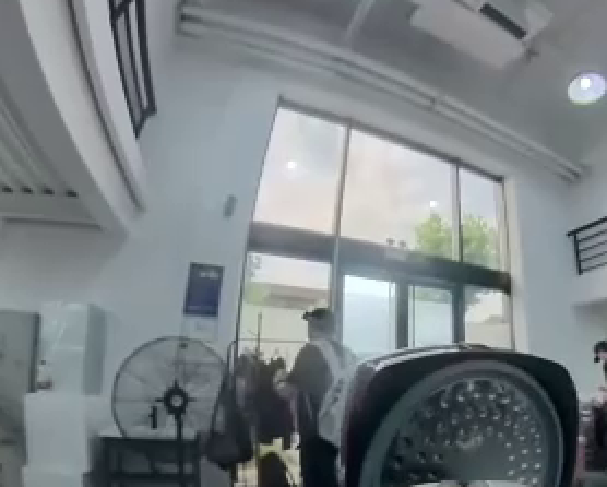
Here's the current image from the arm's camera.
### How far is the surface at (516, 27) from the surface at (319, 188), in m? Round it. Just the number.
2.8

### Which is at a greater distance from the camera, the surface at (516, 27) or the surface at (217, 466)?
surface at (516, 27)

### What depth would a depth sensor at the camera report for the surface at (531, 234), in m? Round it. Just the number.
4.2

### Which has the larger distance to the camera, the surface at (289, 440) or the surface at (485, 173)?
surface at (485, 173)

